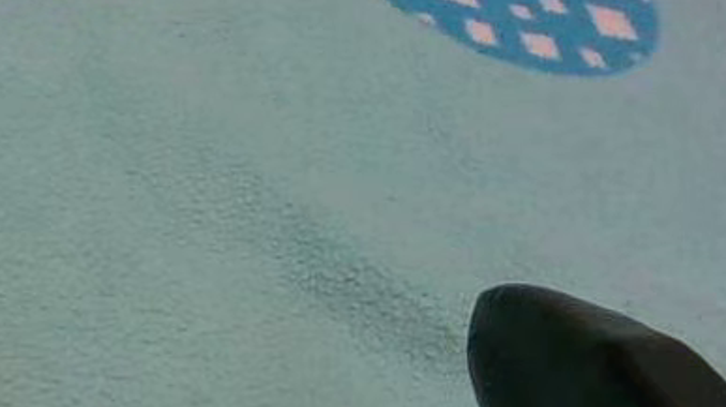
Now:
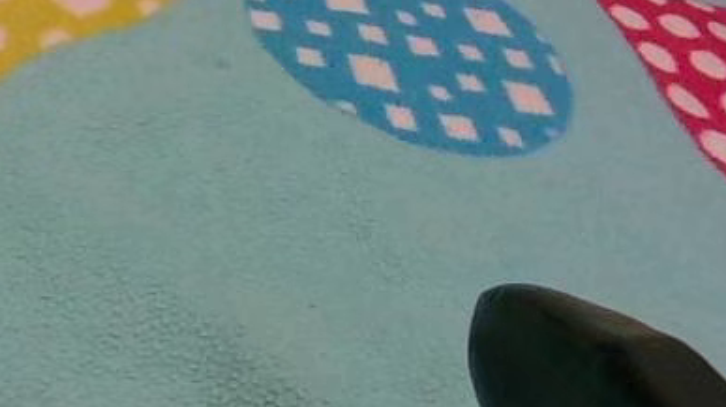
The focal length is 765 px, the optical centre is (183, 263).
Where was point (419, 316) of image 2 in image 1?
[497, 215]
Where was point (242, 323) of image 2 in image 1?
[323, 209]
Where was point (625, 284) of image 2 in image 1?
[708, 202]
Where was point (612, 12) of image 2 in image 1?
out of view
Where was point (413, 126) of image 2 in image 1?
[493, 41]
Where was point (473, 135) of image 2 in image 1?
[554, 54]
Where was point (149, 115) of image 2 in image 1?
[229, 13]
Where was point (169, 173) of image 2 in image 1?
[250, 68]
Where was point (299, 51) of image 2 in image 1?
out of view
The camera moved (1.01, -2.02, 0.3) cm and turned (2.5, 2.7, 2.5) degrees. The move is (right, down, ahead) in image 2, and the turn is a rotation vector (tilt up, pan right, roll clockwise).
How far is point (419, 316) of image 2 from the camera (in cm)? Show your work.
Match in image 1: (497, 215)
Lens distortion: small
Without the rotation = (497, 215) rotated by (-2.5, -2.7, -2.5) degrees = (453, 236)
Shift in y = 236 - 316 = -80 px
Pixels from centre = 236 - 263 = -27 px
Depth = (focal length × move down - pixels from centre × move ahead) / shift = (765 × (-2.02) - (-27) × 0.3) / (-80) = (-1545.3 - (-8.1)) / (-80) = -1537.2 / (-80) = 19.2 cm
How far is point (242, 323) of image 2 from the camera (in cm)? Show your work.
Match in image 1: (323, 209)
Lens distortion: small
Without the rotation = (323, 209) rotated by (-2.5, -2.7, -2.5) degrees = (284, 238)
Shift in y = 238 - 323 = -85 px
Pixels from centre = 238 - 263 = -25 px
Depth = (focal length × move down - pixels from centre × move ahead) / shift = (765 × (-2.02) - (-25) × 0.3) / (-85) = (-1545.3 - (-7.5)) / (-85) = -1537.8 / (-85) = 18.1 cm
